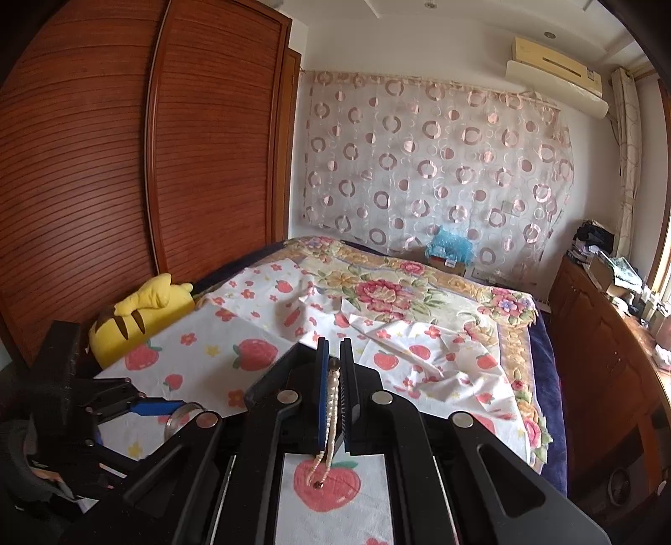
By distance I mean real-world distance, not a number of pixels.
Query: Distance from the point at (152,443) to the point at (119,212)? Roughly is fine. Tell me briefly.
Result: My estimate is 80 cm.
Query: Distance from the point at (205,343) to the point at (538,387)? Roughly is fine. Tell me briefly.
Result: My estimate is 105 cm.
Query: Distance from the point at (355,297) to the point at (463,350)? Roughly is fine. Tell me briefly.
Result: My estimate is 52 cm.
